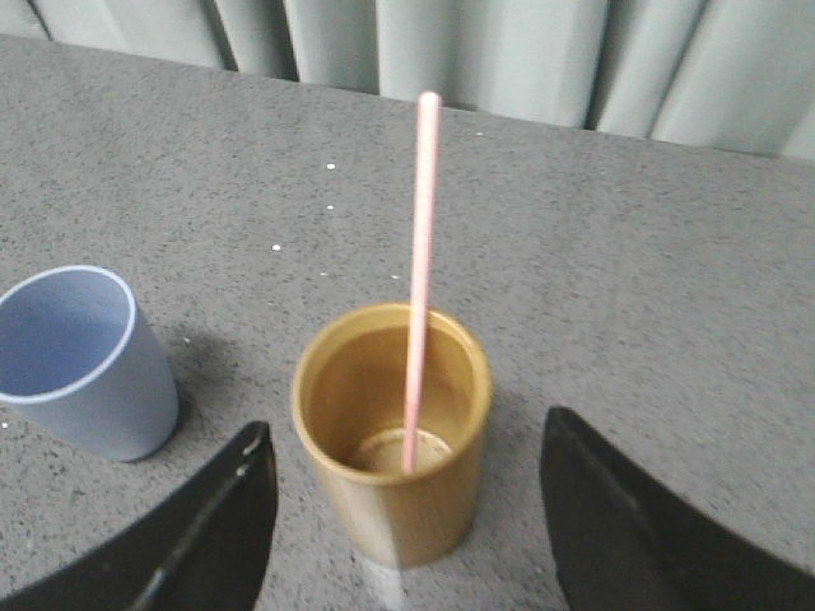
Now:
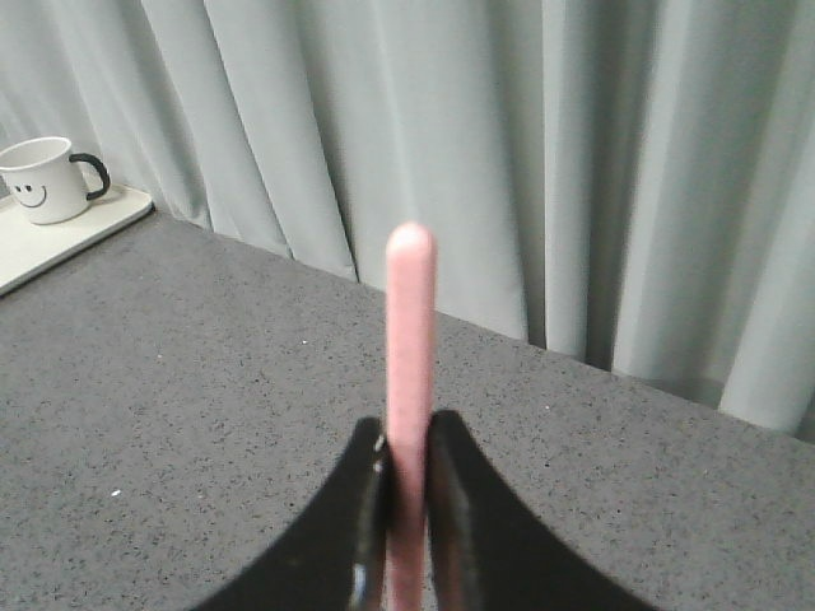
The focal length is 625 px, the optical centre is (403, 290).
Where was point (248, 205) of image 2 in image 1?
out of view
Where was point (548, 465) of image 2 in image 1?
[235, 156]
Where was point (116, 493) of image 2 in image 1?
out of view
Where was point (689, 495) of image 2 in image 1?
[345, 156]
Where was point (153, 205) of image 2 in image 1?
out of view
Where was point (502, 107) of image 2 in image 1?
out of view
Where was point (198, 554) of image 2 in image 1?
out of view
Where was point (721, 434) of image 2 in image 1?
[375, 111]
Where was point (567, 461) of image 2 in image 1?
[251, 150]
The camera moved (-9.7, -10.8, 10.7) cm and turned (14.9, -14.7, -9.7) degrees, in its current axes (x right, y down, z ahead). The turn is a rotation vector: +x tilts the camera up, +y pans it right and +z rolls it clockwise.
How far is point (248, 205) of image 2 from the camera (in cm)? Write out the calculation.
Match in image 1: out of view, so can't triangulate
Estimated depth ≈ 68.9 cm
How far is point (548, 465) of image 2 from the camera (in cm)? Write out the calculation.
Match in image 1: (235, 156)
Lens distortion: small
Without the rotation = (235, 156) rotated by (-14.9, 14.7, 9.7) degrees = (411, 311)
Parallax in y = 311 − 465 = -154 px
Pixels from centre = 311 − 290 = 21 px
Depth = (focal length × move down − pixels from centre × move ahead) ÷ parallax = (625 × (-10.8) − 21 × 10.7) ÷ (-154) = (-6750 − 224.7) ÷ (-154) = -6974.7 ÷ (-154) = 45.3 cm
